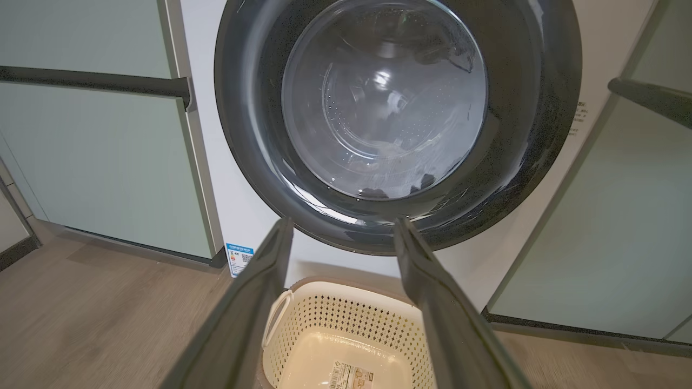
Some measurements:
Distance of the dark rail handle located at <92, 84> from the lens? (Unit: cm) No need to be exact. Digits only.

44

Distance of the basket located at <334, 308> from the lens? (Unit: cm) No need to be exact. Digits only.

55

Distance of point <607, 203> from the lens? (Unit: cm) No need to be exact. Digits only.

40

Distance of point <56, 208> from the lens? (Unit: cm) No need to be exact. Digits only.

64

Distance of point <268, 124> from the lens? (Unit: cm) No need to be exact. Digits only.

42

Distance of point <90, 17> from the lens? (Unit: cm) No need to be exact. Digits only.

38

